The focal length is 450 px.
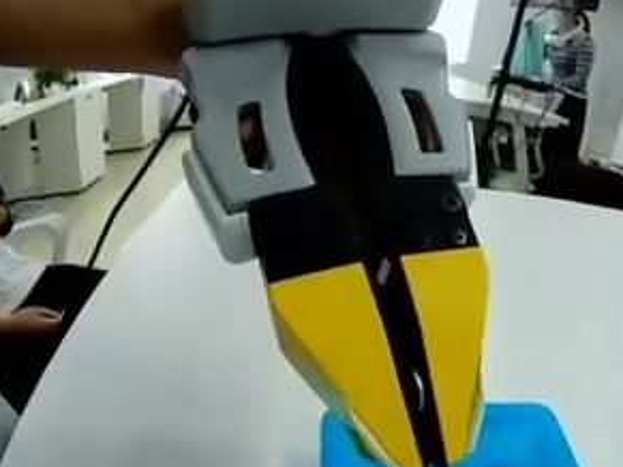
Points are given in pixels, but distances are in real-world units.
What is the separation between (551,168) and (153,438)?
2.299m

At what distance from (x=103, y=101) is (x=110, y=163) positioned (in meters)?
0.632

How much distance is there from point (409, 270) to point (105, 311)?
1.173 feet

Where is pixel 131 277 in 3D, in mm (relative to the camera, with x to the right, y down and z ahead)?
(-184, 33, 434)

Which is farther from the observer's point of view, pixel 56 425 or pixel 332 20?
pixel 56 425

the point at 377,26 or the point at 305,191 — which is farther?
the point at 377,26

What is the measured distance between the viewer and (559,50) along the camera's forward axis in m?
1.557

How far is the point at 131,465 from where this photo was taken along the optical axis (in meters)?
0.232

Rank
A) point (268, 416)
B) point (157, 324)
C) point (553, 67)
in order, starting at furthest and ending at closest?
point (553, 67)
point (157, 324)
point (268, 416)

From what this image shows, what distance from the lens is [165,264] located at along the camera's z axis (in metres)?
0.455

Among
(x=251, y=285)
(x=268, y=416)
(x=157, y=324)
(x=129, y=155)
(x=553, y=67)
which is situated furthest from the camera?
(x=129, y=155)

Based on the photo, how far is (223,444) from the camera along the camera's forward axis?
0.249m

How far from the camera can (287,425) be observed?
10.31 inches

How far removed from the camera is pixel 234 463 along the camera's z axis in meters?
0.235

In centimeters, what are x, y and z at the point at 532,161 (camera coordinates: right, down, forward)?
(111.6, -42.3, 216.7)

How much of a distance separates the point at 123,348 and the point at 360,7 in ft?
0.997

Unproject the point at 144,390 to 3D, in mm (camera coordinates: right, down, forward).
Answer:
(-123, 100, 291)

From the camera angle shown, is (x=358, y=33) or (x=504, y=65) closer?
(x=358, y=33)

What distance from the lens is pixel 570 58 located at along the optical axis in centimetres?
158.8

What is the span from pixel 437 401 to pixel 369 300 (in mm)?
25

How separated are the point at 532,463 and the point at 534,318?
19.7 centimetres

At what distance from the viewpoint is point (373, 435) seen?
82mm

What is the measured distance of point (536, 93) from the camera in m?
1.962
